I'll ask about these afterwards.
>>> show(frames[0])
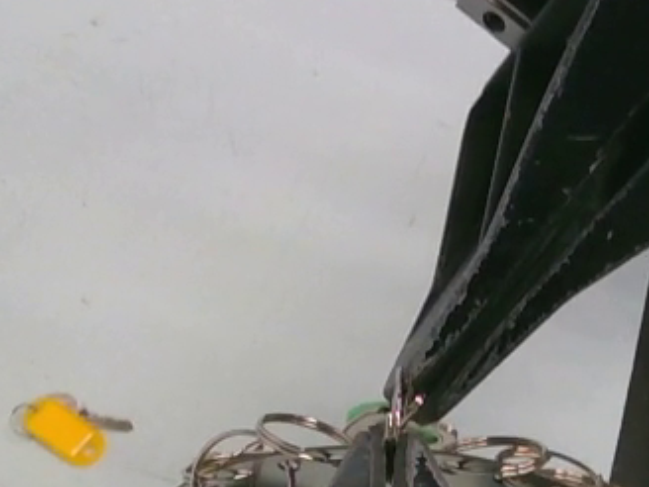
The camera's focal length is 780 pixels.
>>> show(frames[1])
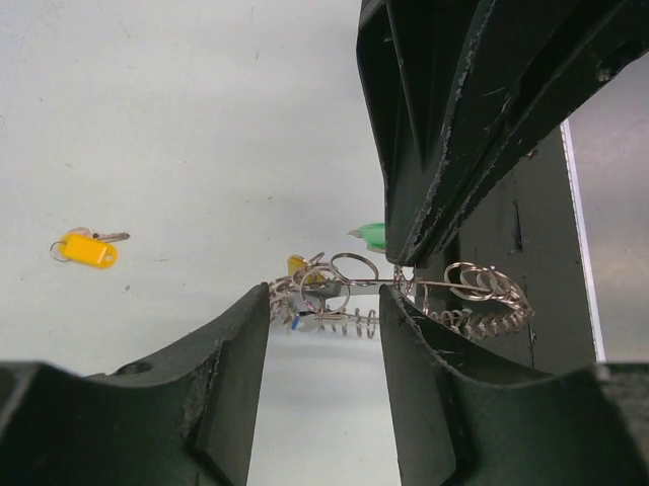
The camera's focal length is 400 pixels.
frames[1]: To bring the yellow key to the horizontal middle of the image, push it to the right.
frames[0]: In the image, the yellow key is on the left.
